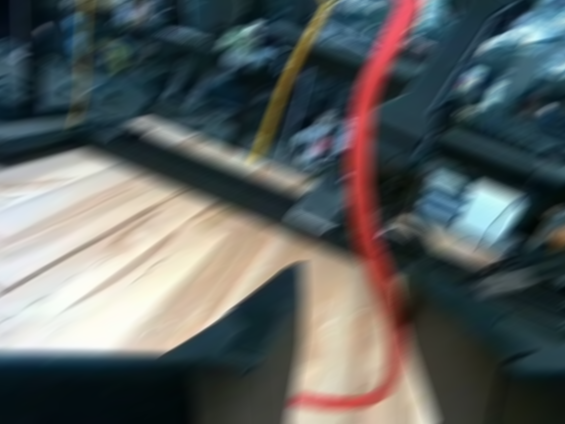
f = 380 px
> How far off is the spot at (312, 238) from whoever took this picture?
Close to 44.2 centimetres.
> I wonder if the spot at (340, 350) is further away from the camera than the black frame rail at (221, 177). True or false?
False
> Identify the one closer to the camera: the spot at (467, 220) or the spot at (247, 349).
The spot at (247, 349) is closer to the camera.
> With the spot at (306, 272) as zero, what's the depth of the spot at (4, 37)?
The gap is 325.9 centimetres.
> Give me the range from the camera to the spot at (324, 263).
It's about 41.4 centimetres away.
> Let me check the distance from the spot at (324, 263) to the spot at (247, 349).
Straight line: 35.8 centimetres.
